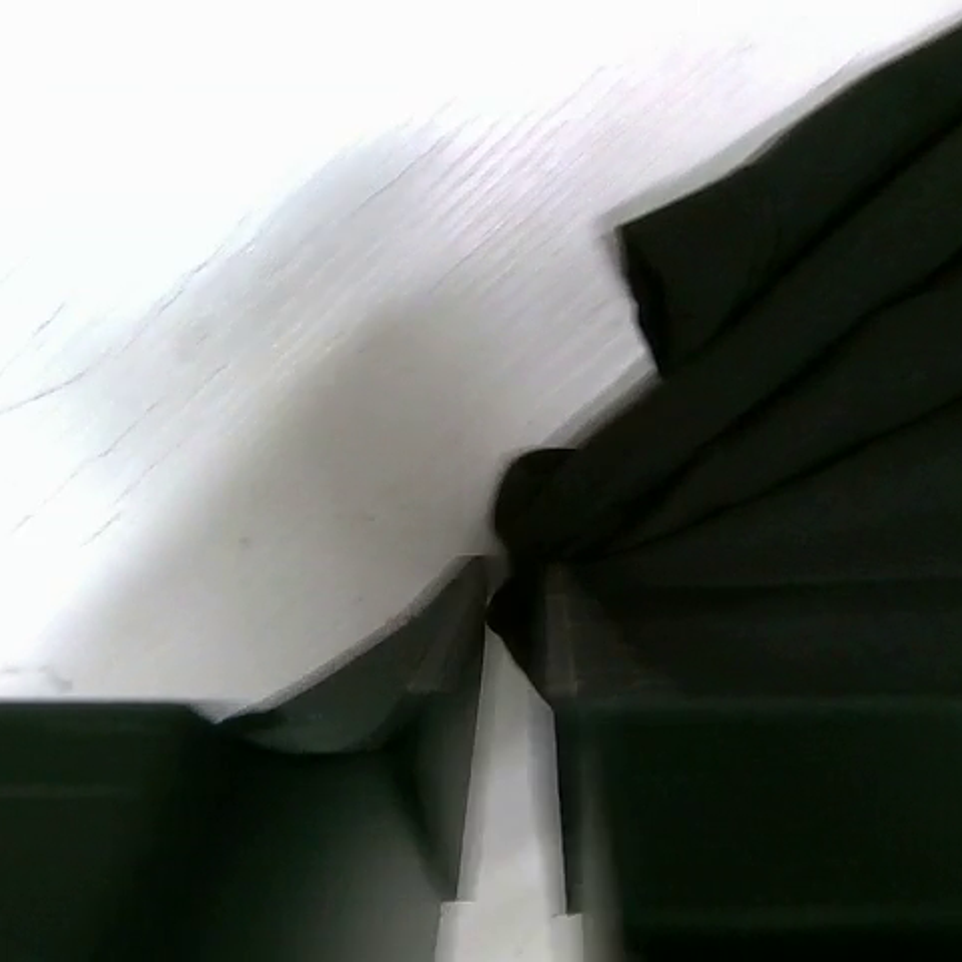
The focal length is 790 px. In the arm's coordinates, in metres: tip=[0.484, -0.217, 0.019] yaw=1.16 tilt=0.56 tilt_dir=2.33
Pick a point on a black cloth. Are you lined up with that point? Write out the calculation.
Black cloth: at (904, 469)
Spot straight below the gripper: (515, 577)
Offset right in the image ≈ 0.073 m
Offset up in the image ≈ 0.020 m
Image right, in the arm's axes = (cos(yaw), sin(yaw)) = (cos(1.16), sin(1.16)) = (0.399, 0.917)
Image up, in the arm's axes = (-sin(yaw), cos(yaw)) = (-0.917, 0.399)
Move = offset right * image right + offset up * image up = 0.073 * (0.399, 0.917) + 0.020 * (-0.917, 0.399) = (0.011, 0.075) m
Target = tip + move = (0.484, -0.217) + (0.011, 0.075) = (0.495, -0.142) m
Distance to move = sqrt(0.011^2 + 0.075^2) = 0.076 m
Lined up (within 0.02 m)? 0.076 >= 0.02, so no
